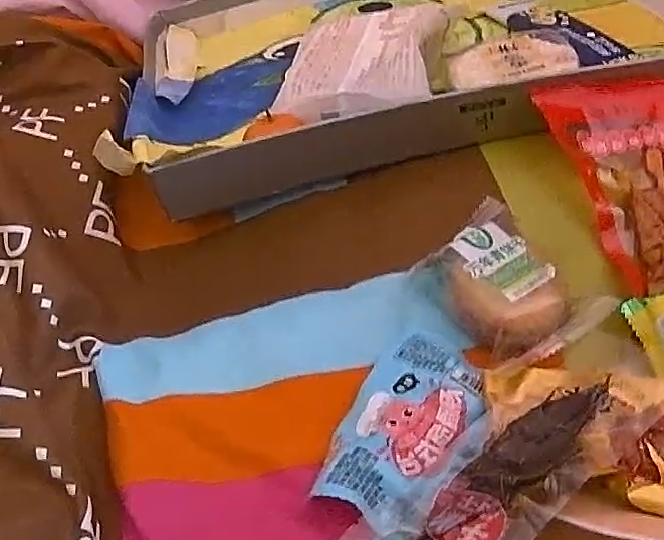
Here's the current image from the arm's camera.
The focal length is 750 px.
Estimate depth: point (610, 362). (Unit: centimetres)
28.6 centimetres.
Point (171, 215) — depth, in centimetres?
37.3 centimetres.
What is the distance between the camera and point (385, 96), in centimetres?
37.6 centimetres.
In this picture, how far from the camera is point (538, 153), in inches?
14.4 inches.
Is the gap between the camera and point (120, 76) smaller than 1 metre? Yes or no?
Yes.
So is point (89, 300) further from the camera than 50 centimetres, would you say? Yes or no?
No.
